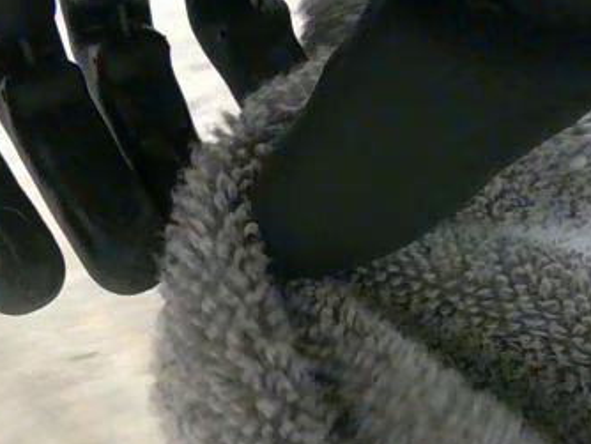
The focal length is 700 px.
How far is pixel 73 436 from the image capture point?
53.6cm

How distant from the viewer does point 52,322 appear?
1.876 feet

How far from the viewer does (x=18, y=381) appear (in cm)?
54.0

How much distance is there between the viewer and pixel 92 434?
54.2 cm

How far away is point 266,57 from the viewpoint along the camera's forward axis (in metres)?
0.376

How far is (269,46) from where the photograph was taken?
1.239 ft
